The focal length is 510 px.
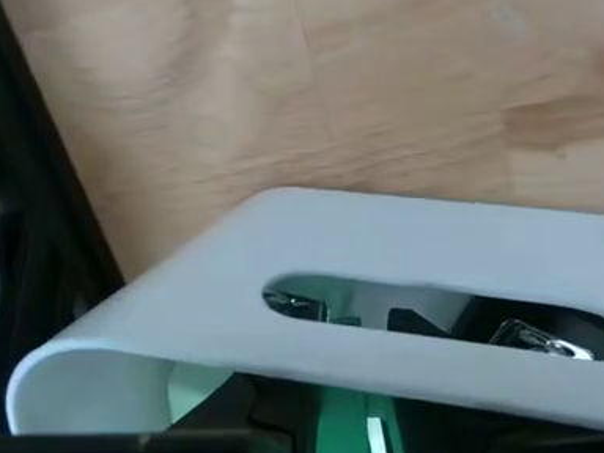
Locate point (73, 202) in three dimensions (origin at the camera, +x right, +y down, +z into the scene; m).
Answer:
(-0.074, -0.008, 0.164)

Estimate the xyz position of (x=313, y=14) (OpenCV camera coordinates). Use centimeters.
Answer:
(0.3, -5.4, 13.1)

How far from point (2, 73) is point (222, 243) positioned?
0.088 metres

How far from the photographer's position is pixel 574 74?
0.120 meters

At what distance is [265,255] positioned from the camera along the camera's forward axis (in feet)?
0.349

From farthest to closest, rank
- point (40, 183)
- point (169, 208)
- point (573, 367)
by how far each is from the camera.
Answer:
1. point (169, 208)
2. point (40, 183)
3. point (573, 367)

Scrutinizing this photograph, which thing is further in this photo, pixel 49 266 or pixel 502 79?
pixel 49 266

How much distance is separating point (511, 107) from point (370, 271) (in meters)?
0.060

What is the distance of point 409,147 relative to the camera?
13.9 cm

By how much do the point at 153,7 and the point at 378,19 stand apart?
6.3cm

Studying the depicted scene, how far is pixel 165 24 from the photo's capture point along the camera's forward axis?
144 millimetres

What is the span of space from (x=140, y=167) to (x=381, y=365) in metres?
0.122

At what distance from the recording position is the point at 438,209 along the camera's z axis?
131 millimetres

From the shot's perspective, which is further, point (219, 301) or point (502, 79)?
point (502, 79)

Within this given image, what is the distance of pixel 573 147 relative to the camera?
0.127m

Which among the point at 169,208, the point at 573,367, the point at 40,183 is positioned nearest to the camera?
the point at 573,367

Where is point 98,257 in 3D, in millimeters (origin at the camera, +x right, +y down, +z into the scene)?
(-70, 11, 175)

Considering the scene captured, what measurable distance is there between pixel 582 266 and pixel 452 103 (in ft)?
0.173

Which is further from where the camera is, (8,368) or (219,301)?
(8,368)

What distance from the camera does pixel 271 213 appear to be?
0.127m

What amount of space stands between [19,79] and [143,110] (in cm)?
3.6

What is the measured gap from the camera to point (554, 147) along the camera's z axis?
0.422ft

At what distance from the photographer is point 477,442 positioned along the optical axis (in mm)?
60
